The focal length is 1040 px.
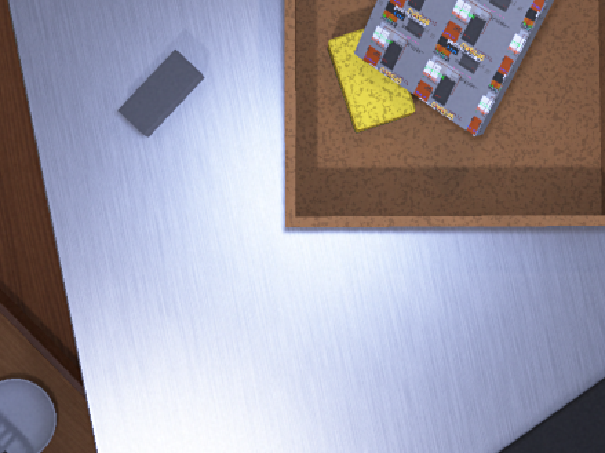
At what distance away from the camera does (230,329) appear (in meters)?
0.969

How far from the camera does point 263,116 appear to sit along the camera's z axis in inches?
38.12

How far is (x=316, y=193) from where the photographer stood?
96.6 cm

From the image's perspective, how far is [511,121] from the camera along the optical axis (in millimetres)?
965

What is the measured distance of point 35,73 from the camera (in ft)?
3.176

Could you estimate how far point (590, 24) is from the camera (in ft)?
3.165

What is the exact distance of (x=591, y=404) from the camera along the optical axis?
0.958 meters

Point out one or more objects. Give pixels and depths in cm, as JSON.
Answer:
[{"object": "block", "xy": [161, 94], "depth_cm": 93.5}]
